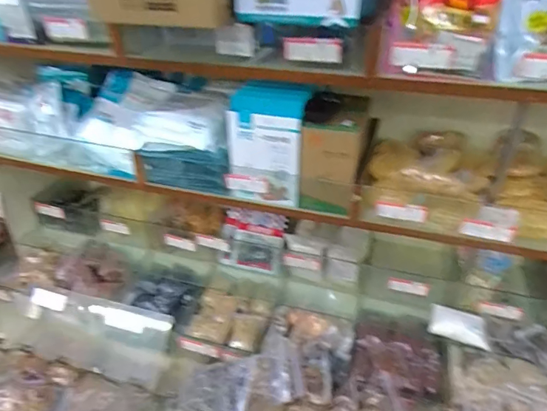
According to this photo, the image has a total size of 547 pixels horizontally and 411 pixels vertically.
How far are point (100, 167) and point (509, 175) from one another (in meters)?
0.912

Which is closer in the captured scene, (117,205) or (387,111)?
(387,111)

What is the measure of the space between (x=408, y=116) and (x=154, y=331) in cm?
86.7

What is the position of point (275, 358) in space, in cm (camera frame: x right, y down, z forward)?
(0.4, 33.4, 92.2)

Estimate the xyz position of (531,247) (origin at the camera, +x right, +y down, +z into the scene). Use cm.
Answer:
(48.0, 7.8, 78.7)

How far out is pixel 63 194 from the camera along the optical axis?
131.5 centimetres

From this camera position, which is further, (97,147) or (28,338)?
(28,338)

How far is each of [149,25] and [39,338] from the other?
83.8 centimetres

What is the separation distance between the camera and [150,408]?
1.004m

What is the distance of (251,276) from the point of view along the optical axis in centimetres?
116.0

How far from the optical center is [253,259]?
114.5 cm

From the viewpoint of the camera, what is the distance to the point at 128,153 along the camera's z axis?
96.4 cm

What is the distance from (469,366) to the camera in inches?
36.52

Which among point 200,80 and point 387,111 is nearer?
point 200,80

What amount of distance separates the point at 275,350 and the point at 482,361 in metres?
0.456

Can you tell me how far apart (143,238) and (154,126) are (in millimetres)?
440

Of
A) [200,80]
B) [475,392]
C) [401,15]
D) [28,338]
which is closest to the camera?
[401,15]

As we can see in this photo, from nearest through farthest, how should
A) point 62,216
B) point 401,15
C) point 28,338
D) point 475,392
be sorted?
point 401,15, point 475,392, point 28,338, point 62,216

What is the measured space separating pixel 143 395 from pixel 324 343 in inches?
17.60

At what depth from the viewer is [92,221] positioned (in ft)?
4.264

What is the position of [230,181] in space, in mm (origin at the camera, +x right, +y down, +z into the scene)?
(-90, -51, 897)

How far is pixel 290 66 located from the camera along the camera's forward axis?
72.5 cm

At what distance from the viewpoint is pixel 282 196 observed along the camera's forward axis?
884 mm
